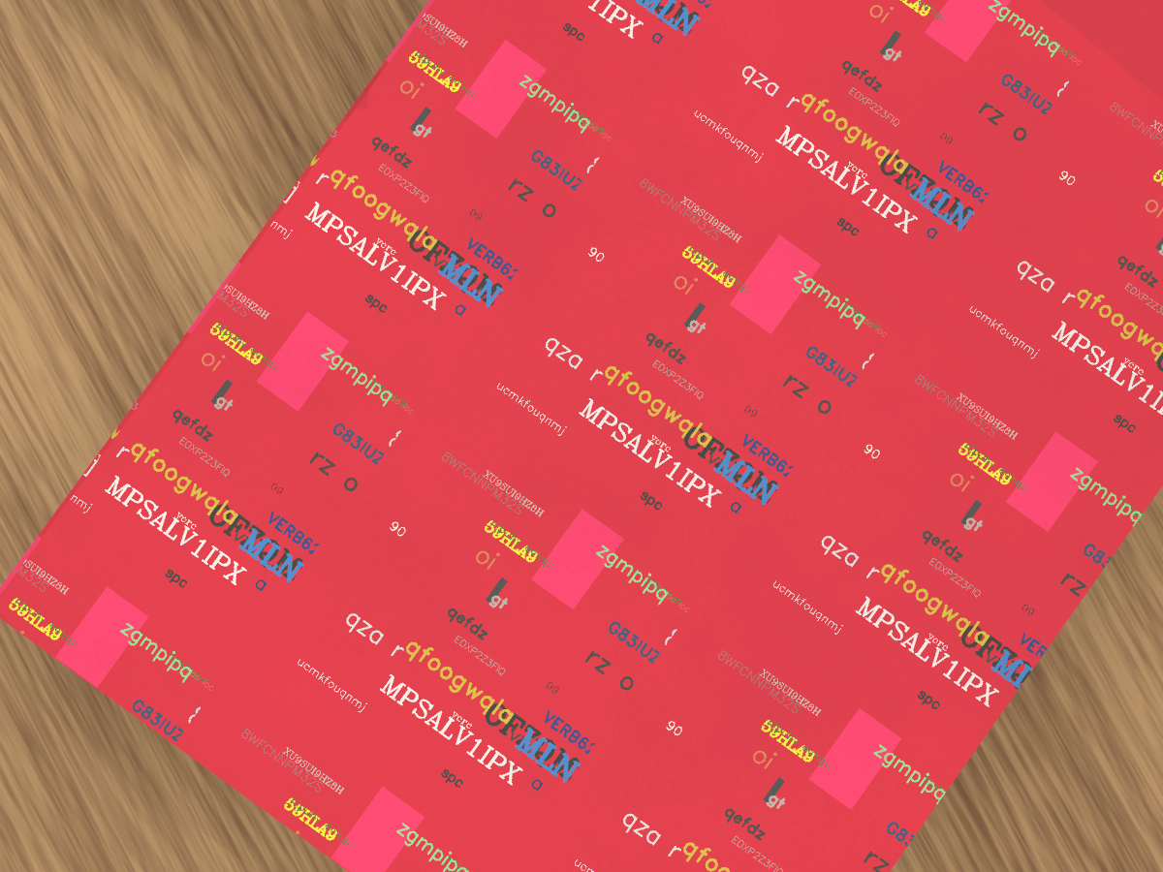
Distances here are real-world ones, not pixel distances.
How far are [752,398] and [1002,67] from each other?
7.8 cm

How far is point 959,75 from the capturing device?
516 mm

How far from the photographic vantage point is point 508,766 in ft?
1.67

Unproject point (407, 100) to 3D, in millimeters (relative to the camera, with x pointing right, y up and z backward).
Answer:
(-33, 63, -516)

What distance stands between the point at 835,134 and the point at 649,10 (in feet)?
0.14

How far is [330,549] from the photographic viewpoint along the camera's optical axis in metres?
0.51

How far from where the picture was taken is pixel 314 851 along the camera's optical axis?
528 millimetres

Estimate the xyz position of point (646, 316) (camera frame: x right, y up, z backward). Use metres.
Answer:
(0.012, 0.022, -0.513)

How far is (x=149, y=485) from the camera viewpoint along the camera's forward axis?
0.51 meters

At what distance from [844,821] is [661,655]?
4.6 cm

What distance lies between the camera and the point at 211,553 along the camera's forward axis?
1.676 ft

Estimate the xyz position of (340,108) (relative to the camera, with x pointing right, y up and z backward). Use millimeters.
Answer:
(-47, 64, -537)

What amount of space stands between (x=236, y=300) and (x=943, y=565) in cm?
14.1

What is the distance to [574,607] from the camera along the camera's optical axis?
20.08 inches

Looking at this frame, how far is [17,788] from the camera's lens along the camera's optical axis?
1.736 feet

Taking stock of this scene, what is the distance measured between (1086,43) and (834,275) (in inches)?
2.56

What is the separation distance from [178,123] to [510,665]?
0.413 feet

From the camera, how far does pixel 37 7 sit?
539mm
